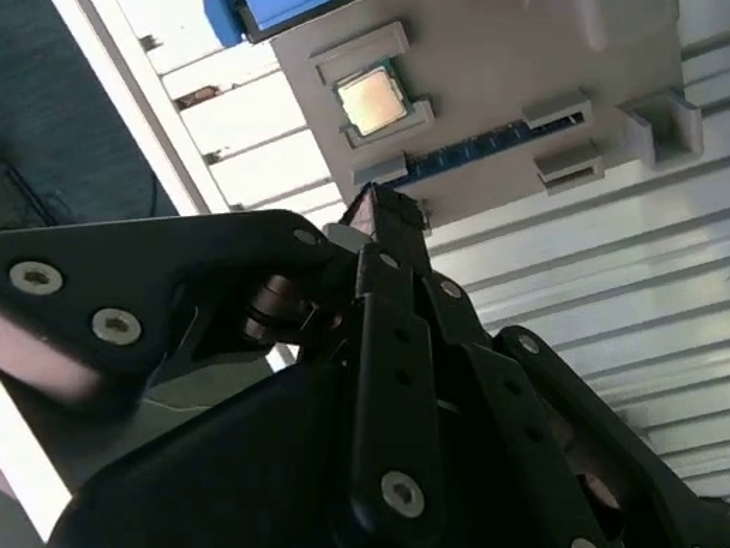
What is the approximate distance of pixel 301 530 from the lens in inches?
2.57

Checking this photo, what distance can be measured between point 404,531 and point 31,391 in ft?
0.167

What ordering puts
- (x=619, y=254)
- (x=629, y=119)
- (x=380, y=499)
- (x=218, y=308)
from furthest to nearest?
(x=619, y=254)
(x=629, y=119)
(x=218, y=308)
(x=380, y=499)

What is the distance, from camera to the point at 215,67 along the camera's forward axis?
1.108 ft

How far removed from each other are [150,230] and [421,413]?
0.054 metres

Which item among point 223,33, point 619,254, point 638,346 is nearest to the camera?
point 223,33

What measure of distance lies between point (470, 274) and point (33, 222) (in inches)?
50.31

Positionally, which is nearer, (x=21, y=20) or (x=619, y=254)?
(x=619, y=254)

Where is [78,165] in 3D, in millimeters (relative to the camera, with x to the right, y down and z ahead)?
(-666, -251, 1266)

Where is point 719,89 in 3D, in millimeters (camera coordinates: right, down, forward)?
(215, -112, 340)

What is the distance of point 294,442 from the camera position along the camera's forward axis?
75 mm

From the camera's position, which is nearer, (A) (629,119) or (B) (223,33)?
(B) (223,33)

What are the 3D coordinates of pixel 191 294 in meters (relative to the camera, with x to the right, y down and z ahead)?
(-0.030, 0.004, 0.097)

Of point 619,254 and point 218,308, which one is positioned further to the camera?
point 619,254

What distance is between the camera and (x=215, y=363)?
10.5cm

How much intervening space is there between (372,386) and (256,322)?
0.039 metres

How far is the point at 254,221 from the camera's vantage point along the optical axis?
4.45 inches

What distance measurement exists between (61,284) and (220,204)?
12.66 inches

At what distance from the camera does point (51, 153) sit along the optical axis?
49.14 inches

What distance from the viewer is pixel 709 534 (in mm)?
95

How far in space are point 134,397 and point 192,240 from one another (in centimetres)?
3.2

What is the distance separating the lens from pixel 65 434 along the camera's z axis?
7.0 centimetres

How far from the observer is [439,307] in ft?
0.402
